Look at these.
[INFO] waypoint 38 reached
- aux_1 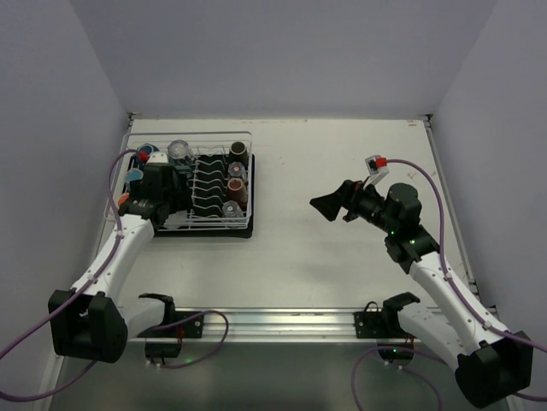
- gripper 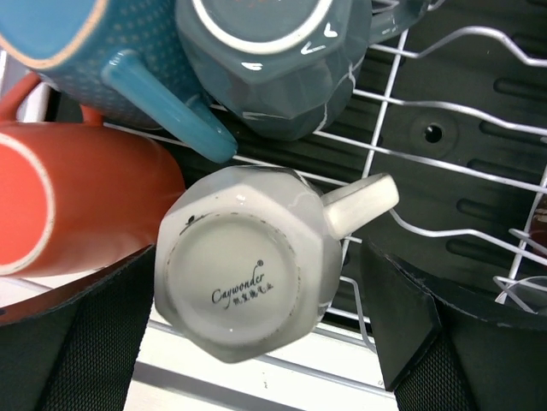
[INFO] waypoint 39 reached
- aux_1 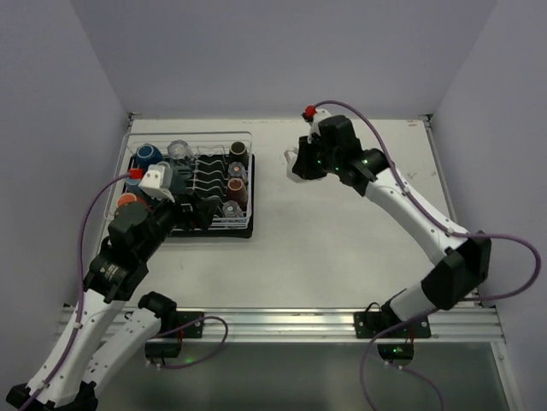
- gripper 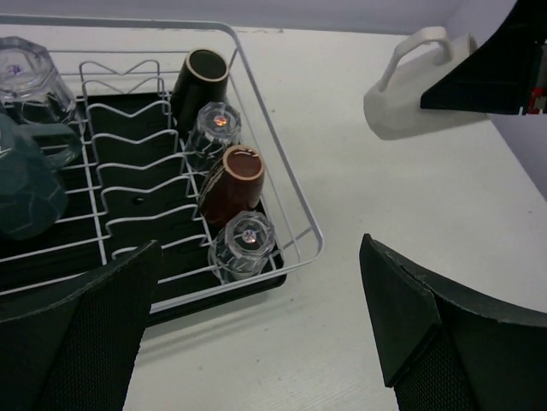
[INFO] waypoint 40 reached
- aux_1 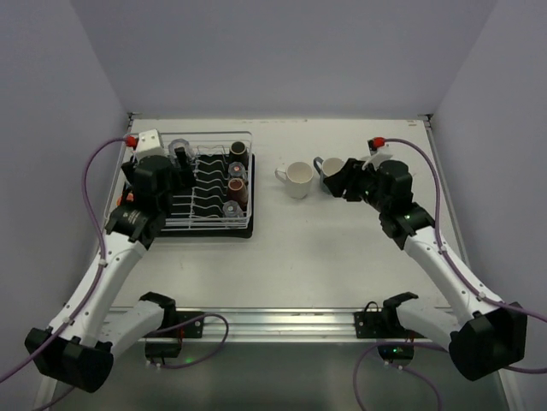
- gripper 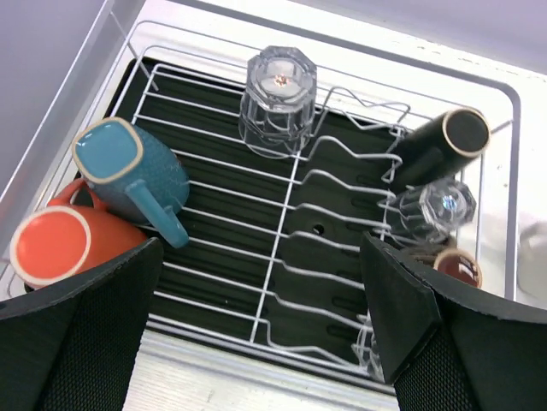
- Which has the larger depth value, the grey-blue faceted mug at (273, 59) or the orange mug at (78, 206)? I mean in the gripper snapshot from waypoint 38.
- My answer is the orange mug.
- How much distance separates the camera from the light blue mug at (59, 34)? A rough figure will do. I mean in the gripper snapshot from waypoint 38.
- Maybe 12 cm.
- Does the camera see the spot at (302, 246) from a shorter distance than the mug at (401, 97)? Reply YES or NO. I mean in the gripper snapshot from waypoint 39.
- NO
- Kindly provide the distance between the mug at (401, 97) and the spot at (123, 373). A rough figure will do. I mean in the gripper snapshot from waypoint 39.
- I'd say 31 cm.
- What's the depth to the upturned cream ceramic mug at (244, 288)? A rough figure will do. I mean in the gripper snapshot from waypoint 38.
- I'd estimate 11 cm.
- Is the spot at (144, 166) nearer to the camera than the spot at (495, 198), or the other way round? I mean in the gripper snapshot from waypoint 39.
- The nearer one is the spot at (144, 166).
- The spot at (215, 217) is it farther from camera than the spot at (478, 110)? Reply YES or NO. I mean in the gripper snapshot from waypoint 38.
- NO
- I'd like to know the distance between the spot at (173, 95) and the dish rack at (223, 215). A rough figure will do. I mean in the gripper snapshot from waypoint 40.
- The distance is about 16 cm.
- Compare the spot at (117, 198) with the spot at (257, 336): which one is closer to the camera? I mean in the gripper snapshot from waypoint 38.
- The nearer one is the spot at (257, 336).
